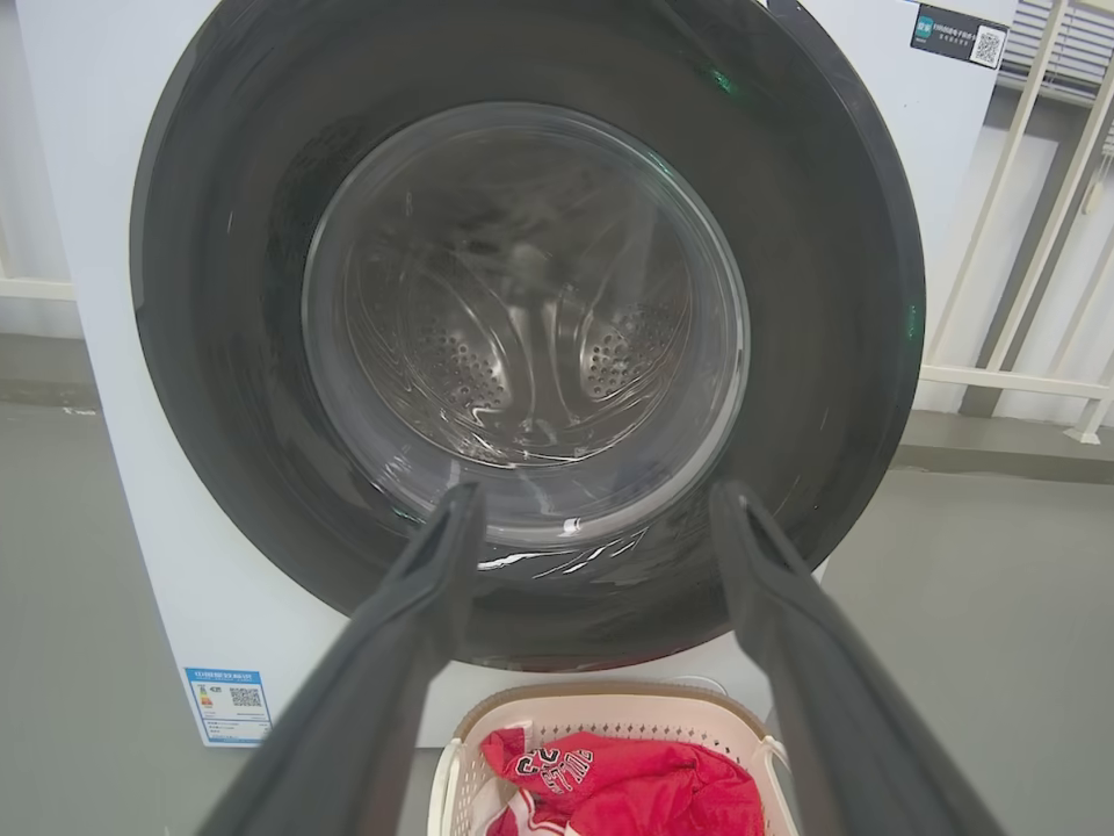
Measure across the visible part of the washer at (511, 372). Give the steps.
True size ≈ 53.9 cm
Endpoints: (96, 372), (916, 372)
Size in the image = 916 - 96 = 820 px
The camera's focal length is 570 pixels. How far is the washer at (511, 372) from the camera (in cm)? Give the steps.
Distance = focal length · true size / size in the image = 570 · 53.9 / 820 = 37.5 cm
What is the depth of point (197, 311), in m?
0.344
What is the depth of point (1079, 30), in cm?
117.7
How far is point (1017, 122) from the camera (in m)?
1.258
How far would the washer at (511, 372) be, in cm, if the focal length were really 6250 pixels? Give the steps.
Distance = focal length · true size / size in the image = 6250 · 53.9 / 820 = 410.8 cm
